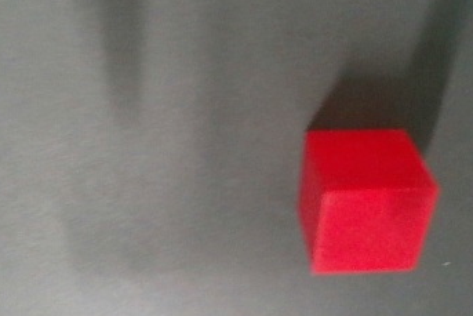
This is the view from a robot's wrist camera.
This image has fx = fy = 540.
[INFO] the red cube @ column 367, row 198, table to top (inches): 1.4
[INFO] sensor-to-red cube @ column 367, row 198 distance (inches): 6.2
